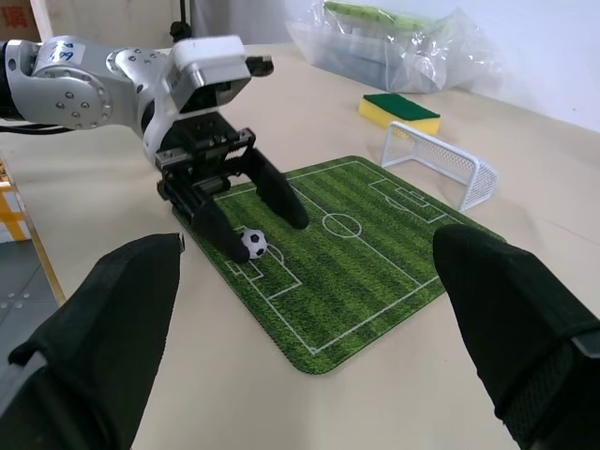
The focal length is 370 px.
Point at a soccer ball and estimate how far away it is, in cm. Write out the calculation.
Position in the image: (253, 238)
Edges: (248, 229), (261, 255)
Apparent size = √((261 − 248)² + (255 − 229)²) = 29 px
True size ≈ 2.2 cm
Distance from the camera = focal length × true size ÷ apparent size = 370 × 2.2 ÷ 29 = 28.1 cm
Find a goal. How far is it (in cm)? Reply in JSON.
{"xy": [407, 147], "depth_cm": 49.1}
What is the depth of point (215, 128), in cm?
26.2
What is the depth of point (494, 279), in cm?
7.4
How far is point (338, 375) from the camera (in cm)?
20.7
